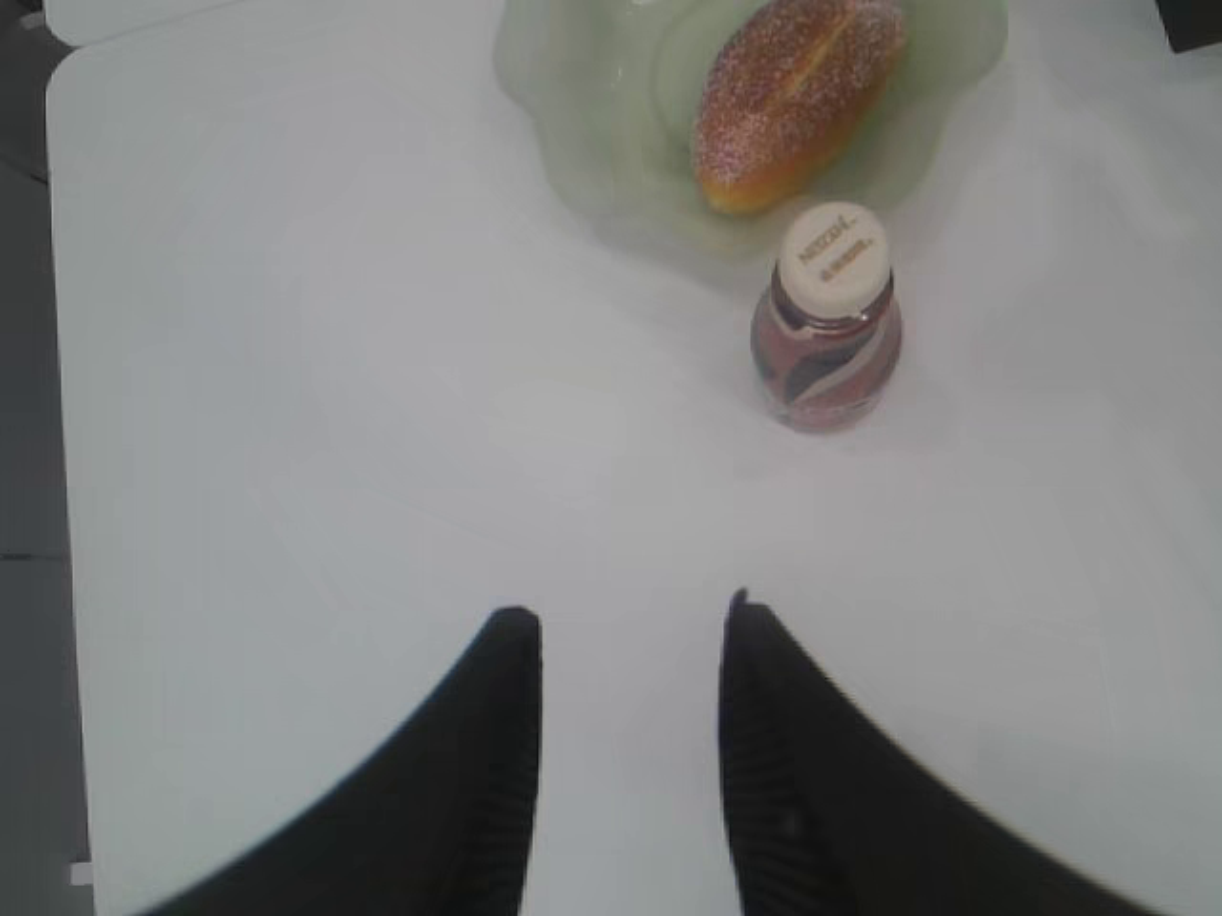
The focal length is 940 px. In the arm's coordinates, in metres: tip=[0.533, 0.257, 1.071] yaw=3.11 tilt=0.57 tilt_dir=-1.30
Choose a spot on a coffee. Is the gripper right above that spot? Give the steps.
Coffee: pixel (827, 325)
Spot straight below the gripper: (744, 615)
Gap right in the image ≈ 0.033 m
Gap up in the image ≈ 0.092 m
Image right, in the arm's axes = (cos(yaw), sin(yaw)) = (cos(3.11), sin(3.11)) = (-1.000, 0.032)
Image up, in the arm's axes = (-sin(yaw), cos(yaw)) = (-0.032, -1.000)
Move = gap right · image right + gap up · image up = 0.033 · (-1.000, 0.032) + 0.092 · (-0.032, -1.000) = (-0.036, -0.091) m
Target = tip + move = (0.533, 0.257) + (-0.036, -0.091) = (0.497, 0.166) m
Length of the move = √((-0.036)² + (-0.091)²) = 0.098 m
Lined up (within 0.02 m)? 0.098 ≥ 0.02, so no
